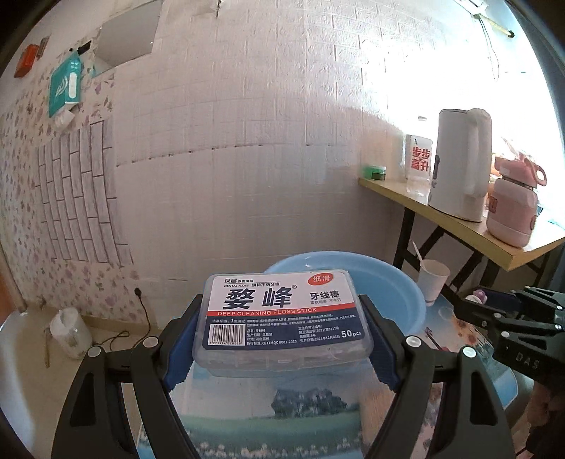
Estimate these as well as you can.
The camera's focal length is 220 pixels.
Q1. How far back from the lens is pixel (227, 256)?
(A) 14.0 inches
(B) 20.6 inches
(C) 30.1 inches
A1. C

Q2. How far back from the lens is pixel (466, 245)?
(A) 18.5 inches
(B) 37.6 inches
A2. A

Q3. How far back from the lens is pixel (246, 357)?
(A) 3.0 inches
(B) 6.5 inches
(C) 1.4 inches
(D) 13.7 inches
A3. A

Q4. How far back from the lens is pixel (421, 194)?
(A) 38.6 inches
(B) 18.7 inches
(C) 9.1 inches
(D) 4.4 inches
A4. B

Q5. How far back from the lens is pixel (141, 215)?
(A) 10.6 inches
(B) 16.7 inches
(C) 26.2 inches
A5. C

Q6. How far back from the lens is pixel (219, 263)?
(A) 14.5 inches
(B) 30.5 inches
A6. B

Q7. is pixel (325, 153) further away than 10 inches from cam
(A) Yes
(B) No
A7. A

Q8. Measure the straight-line distance from pixel (227, 256) to pixel (141, 215).
(A) 14.2 inches
(B) 6.8 inches
A8. A

